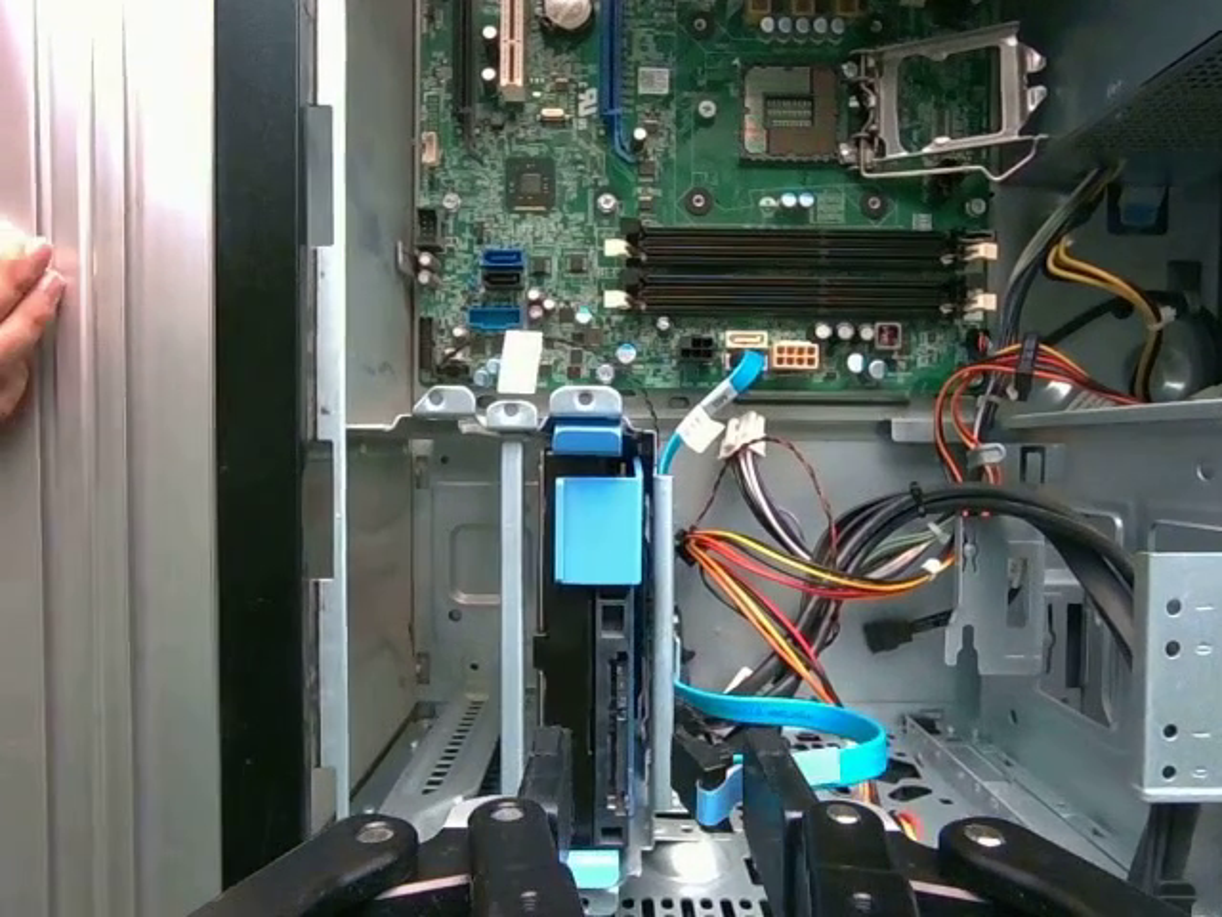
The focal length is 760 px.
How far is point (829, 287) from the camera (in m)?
0.317
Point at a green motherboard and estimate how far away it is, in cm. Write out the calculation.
Pixel: (676, 123)
Opposite edges: (420, 190), (988, 201)
Apparent size = sqrt((988 - 420)^2 + (201 - 190)^2) = 568 px
Real size ≈ 24.2 cm
Distance = focal length * real size / apparent size = 760 * 24.2 / 568 = 32.4 cm
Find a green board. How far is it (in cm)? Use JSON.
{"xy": [690, 71], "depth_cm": 32.0}
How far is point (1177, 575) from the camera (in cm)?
17.9
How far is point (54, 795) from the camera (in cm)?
34.4
